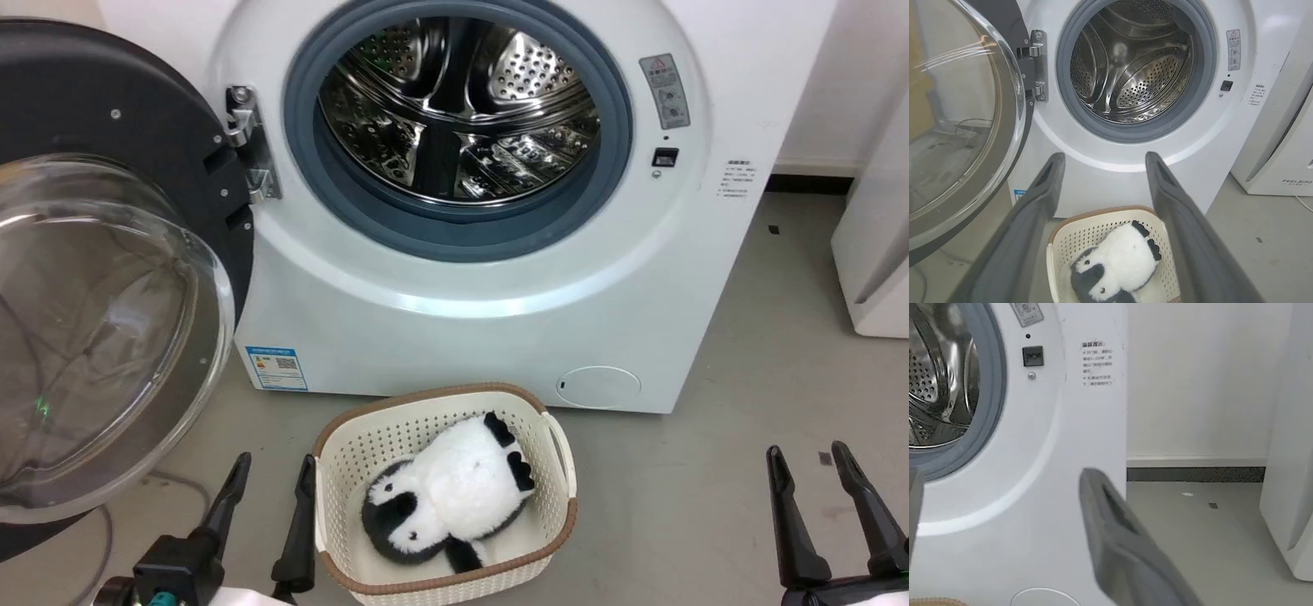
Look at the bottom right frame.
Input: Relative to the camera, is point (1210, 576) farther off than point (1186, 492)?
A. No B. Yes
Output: A
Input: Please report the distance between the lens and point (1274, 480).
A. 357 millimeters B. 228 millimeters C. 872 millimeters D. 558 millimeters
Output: C
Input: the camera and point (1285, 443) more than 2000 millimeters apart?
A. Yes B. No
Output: B
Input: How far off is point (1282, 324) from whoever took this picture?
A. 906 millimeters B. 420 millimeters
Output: A
